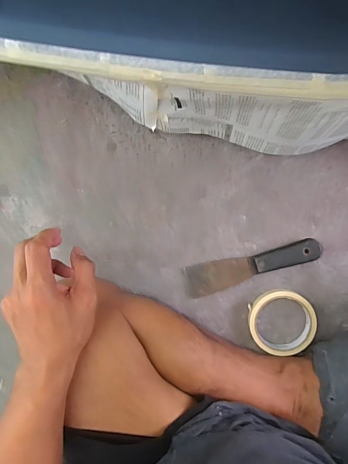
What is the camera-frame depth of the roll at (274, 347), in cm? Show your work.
Opposite edges: (248, 323), (317, 323)
Actual size across the line of sight ≈ 10.2 cm
Size in pixels = 317 - 248 = 69 px
Focal length ≈ 330 px
Depth = focal length · actual size / size in pixels = 330 · 10.2 / 69 = 48.8 cm
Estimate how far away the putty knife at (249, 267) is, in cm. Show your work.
Opposite edges: (184, 283), (322, 249)
Actual size across the line of sight ≈ 21.1 cm
Size in pixels = √((322 - 184)² + (283 - 249)²) = 142 px
Depth = focal length · actual size / size in pixels = 330 · 21.1 / 142 = 49.0 cm
